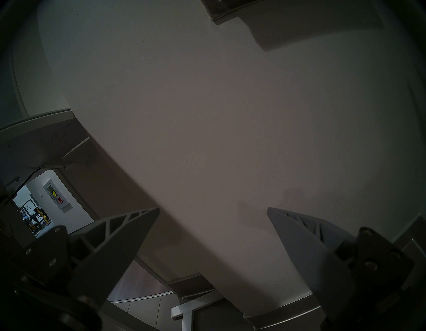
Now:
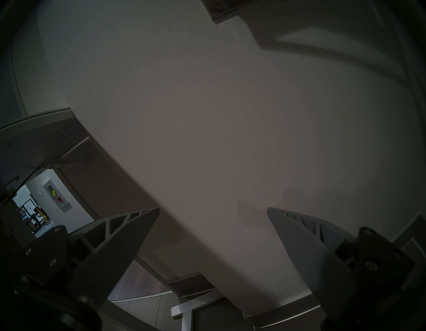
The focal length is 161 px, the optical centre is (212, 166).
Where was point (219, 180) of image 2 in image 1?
[219, 181]
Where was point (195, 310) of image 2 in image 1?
[195, 311]
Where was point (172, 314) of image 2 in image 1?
[172, 315]
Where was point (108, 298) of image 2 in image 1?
[108, 299]
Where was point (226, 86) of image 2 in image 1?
[227, 88]
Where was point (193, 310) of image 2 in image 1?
[193, 311]
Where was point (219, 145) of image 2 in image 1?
[219, 146]
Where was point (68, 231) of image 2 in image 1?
[69, 232]
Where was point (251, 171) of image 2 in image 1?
[251, 172]
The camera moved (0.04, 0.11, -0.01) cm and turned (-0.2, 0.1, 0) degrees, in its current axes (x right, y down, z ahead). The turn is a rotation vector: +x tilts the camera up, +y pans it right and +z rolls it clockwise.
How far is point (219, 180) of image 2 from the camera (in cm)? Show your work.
Same point in image 1: (219, 181)
Lens distortion: small
Corrected for the turn = (219, 181) rotated by (0.2, -0.1, 0) degrees = (219, 180)
Parallax in x = 219 - 219 = 0 px, too small to triangulate
Estimated depth ≈ 31.3 cm
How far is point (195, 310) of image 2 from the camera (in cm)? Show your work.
Same point in image 1: (195, 311)
Lens distortion: too large to triangulate
Estimated depth ≈ 79.2 cm
